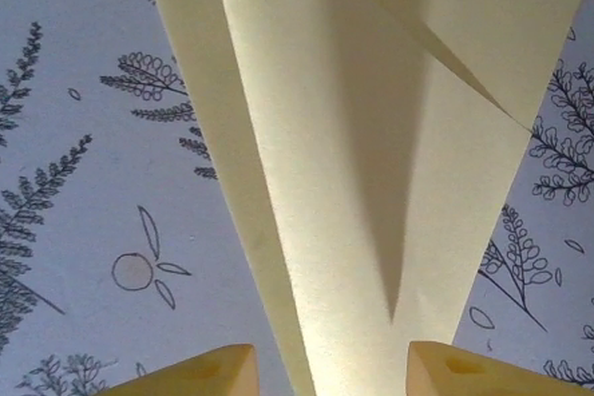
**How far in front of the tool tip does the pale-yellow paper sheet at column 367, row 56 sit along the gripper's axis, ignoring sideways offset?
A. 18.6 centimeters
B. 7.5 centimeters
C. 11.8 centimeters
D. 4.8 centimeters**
D

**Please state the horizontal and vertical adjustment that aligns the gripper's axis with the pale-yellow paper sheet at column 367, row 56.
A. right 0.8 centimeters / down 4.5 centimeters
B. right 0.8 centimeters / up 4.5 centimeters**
B

